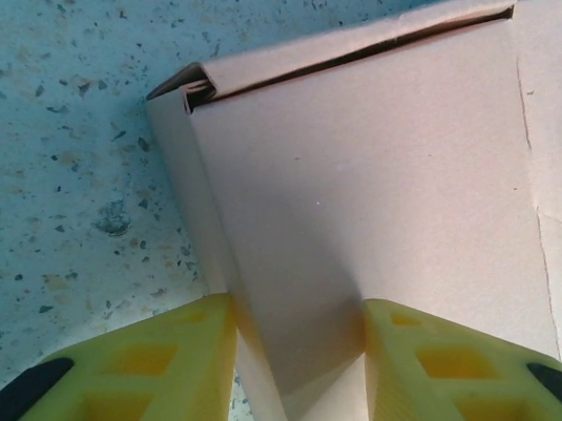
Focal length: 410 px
Prompt: For the paper box located at (412, 159), what's the left/right correction for the gripper?
Response: Right 0.027 meters

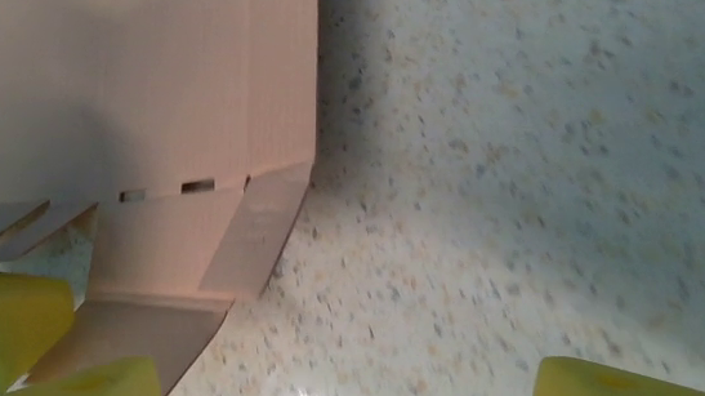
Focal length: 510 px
Prompt: For the paper box located at (123, 57), what's the left/right correction for the gripper?
Response: Left 0.105 meters

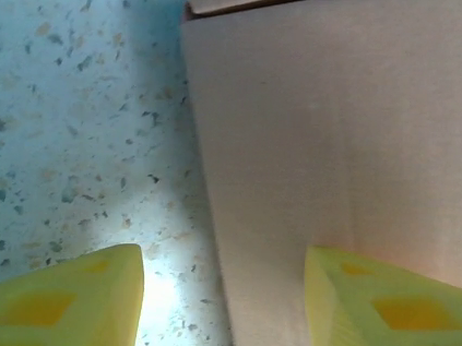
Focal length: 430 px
Prompt: For the box located at (378, 88), what's the left/right correction for the gripper?
Response: Right 0.029 meters

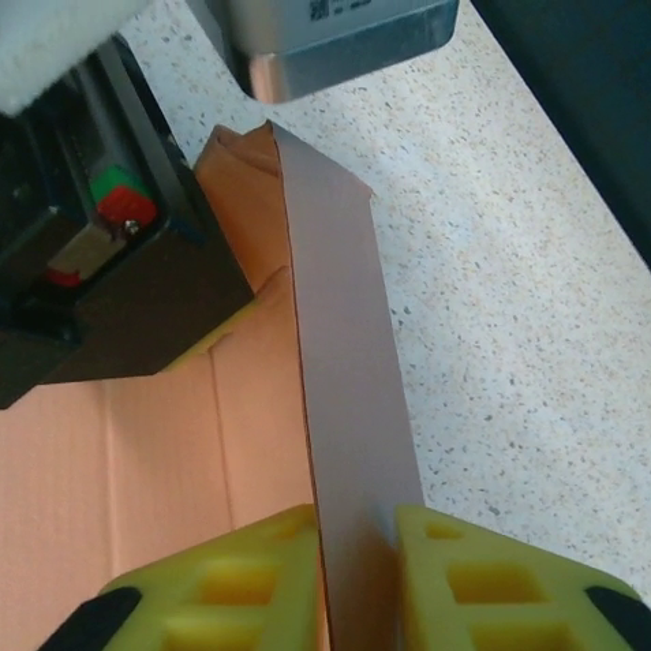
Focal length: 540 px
Prompt: For the paper box located at (47, 497), what's the left/right correction for the gripper?
Response: Left 0.094 meters

